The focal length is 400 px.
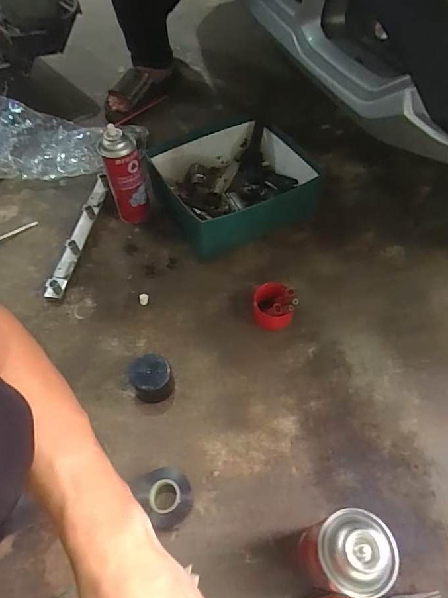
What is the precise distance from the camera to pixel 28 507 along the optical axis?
47.9 cm

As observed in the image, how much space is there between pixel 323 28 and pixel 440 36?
0.205 meters

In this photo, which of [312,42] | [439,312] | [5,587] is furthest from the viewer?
[439,312]

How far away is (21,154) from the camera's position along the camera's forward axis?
0.897m

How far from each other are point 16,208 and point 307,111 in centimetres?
82.9

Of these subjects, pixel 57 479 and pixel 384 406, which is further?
pixel 384 406

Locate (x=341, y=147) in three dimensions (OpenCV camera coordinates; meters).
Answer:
(0.270, -0.348, 0.904)

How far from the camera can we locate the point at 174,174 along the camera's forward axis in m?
0.840

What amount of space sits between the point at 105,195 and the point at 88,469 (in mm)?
618

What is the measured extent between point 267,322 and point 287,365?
75 millimetres

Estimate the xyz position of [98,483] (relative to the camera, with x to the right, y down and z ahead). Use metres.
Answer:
(-0.095, 0.140, 0.305)

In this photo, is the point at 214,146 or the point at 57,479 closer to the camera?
the point at 57,479

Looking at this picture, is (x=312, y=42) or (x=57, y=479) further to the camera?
(x=312, y=42)

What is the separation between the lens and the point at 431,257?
0.731 metres

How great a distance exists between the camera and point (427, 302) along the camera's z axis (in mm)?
675

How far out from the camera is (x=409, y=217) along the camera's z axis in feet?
2.632

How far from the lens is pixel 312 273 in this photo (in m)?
0.723

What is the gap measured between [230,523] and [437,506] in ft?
0.870

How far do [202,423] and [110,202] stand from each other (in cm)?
47.8

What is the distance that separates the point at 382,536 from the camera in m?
0.358

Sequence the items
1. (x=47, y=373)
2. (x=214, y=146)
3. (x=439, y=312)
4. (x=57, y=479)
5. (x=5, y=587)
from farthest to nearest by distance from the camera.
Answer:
(x=214, y=146)
(x=439, y=312)
(x=5, y=587)
(x=47, y=373)
(x=57, y=479)

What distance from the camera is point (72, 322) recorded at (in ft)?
2.248

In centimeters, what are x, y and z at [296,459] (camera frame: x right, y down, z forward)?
(10.0, 22.0, 54.8)
